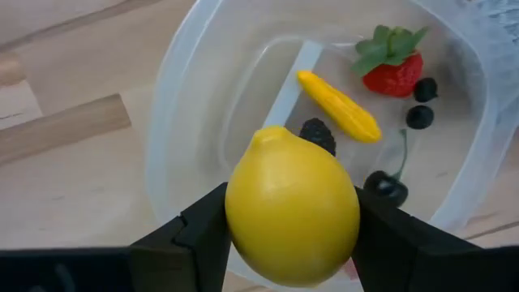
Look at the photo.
Query: Dragging the mouse pointer from the yellow lemon to the strawberry seen at (388, 66) in this image, which way would it move, right or left?
Result: right
Query: Does nudging the strawberry seen at (388, 66) toward the right edge of the picture mean closing in on the yellow lemon sideways?
Result: no
